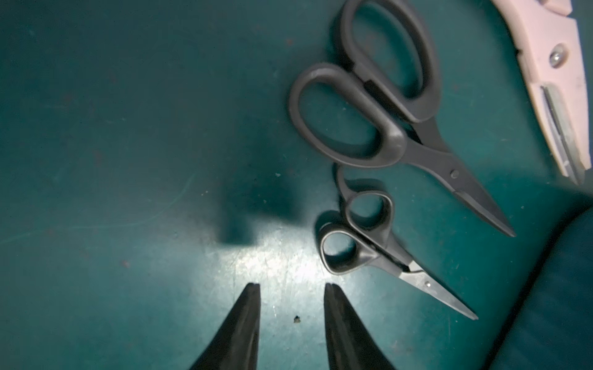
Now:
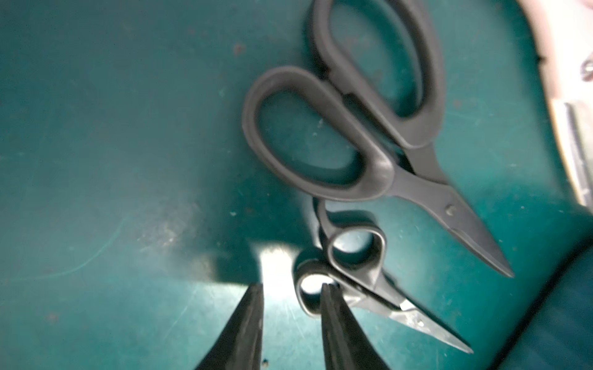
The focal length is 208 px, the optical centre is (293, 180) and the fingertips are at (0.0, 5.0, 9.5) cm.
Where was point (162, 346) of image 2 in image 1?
[210, 298]
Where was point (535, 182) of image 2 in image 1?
[523, 155]
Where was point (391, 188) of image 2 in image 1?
[404, 157]
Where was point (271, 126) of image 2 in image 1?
[310, 110]
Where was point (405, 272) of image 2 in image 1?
[416, 234]
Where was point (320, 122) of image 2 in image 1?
[345, 106]
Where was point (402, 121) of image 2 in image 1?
[409, 100]
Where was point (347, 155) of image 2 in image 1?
[367, 132]
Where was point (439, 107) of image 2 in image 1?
[437, 88]
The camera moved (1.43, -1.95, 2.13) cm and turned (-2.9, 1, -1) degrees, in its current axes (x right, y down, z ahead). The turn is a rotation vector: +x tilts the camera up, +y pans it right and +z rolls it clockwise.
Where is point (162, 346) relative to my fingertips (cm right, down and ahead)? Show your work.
Same point in image 1: (210, 298)
Lens distortion: small
With the camera's turn undone = (210, 298) rotated by (2.9, -1, 1) degrees = (206, 284)
Parallax in y = 284 − 346 = -62 px
Pixels from centre = 284 − 180 = 104 px
Depth = (focal length × move down − pixels from centre × move ahead) / parallax = (208 × (-1.95) − 104 × 2.13) / (-62) = (-405.6 − 221.52) / (-62) = -627.12 / (-62) = 10.1 cm
Right of the camera ≈ -6.4 cm
Down from the camera ≈ 7.6 cm
Offset = (right, down, depth) − fingertips = (-6.4, 7.6, 10.1) − (0.0, 5.0, 9.5) = (-6.4, 2.6, 0.6) cm
Between the fingers? no
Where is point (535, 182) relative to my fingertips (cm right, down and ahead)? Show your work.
Same point in image 1: (523, 155)
Lens distortion: small
With the camera's turn undone = (523, 155) rotated by (2.9, -1, 1) degrees = (517, 149)
Parallax in y = 149 − 182 = -33 px
Pixels from centre = 149 − 180 = -31 px
Depth = (focal length × move down − pixels from centre × move ahead) / parallax = (208 × (-1.95) − (-31) × 2.13) / (-33) = (-405.6 − (-66.03)) / (-33) = -339.57 / (-33) = 10.3 cm
Right of the camera = (x − centre x) × depth / focal length = (535 − 293) × 10.3 / 208 = 12.0 cm
Down from the camera = (y − centre y) × depth / focal length = (182 − 180) × 10.3 / 208 = 0.1 cm
Offset = (right, down, depth) − fingertips = (12.0, 0.1, 10.3) − (0.0, 5.0, 9.5) = (12.0, -4.9, 0.8) cm
Between the fingers? no
